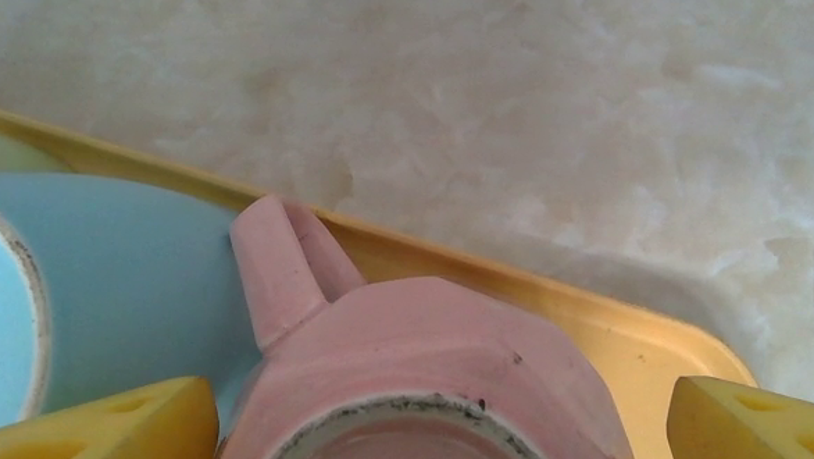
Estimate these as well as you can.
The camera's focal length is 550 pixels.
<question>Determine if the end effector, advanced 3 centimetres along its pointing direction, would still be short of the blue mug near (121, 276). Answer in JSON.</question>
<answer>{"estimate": false}</answer>
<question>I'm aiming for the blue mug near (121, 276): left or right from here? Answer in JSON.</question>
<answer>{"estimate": "left"}</answer>
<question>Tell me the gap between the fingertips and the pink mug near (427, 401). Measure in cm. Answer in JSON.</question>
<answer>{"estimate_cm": 2.4}</answer>
